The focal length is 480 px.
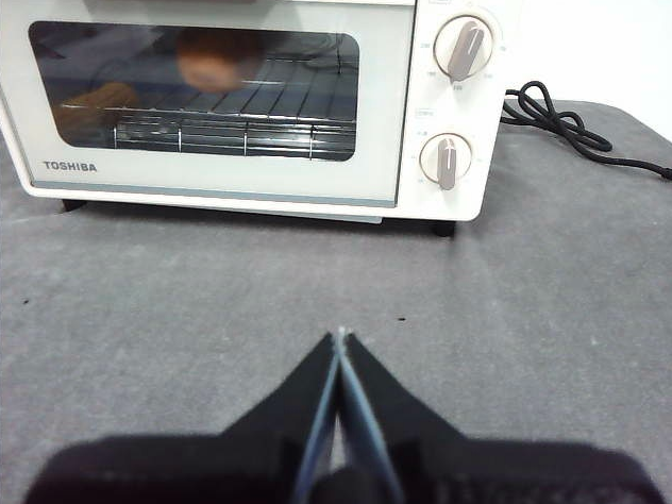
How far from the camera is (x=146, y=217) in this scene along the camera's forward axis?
1.346 ft

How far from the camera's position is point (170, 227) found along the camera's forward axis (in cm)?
39.9

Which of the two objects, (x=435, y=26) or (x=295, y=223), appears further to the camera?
(x=295, y=223)

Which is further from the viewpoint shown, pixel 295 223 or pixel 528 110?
pixel 528 110

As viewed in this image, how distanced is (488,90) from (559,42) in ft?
1.558

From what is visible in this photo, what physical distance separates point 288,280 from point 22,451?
180 millimetres

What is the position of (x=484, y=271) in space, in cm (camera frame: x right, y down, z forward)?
(11.2, 1.5, 36.2)

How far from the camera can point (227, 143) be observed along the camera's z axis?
35.5 cm

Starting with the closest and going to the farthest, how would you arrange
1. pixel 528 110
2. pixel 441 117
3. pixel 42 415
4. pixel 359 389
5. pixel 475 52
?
1. pixel 359 389
2. pixel 42 415
3. pixel 475 52
4. pixel 441 117
5. pixel 528 110

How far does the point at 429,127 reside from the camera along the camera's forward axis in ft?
1.085

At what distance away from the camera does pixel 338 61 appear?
0.315 metres

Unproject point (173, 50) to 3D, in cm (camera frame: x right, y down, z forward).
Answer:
(-10.7, -13.3, 32.0)

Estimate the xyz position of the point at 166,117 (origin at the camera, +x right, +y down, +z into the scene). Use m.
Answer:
(-0.122, -0.097, 0.348)

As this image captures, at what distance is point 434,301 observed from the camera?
332mm

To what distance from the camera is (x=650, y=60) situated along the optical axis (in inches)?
27.16

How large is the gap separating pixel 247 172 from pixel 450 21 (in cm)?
17.4

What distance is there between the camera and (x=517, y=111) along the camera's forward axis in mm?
625

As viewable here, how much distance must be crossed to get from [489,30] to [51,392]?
0.326 meters

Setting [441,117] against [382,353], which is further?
[441,117]

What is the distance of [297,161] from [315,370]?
0.271 m

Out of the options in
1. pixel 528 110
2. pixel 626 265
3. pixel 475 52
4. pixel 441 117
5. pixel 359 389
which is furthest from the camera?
pixel 528 110

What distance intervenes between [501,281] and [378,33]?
0.193 metres

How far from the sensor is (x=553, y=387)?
0.893 feet
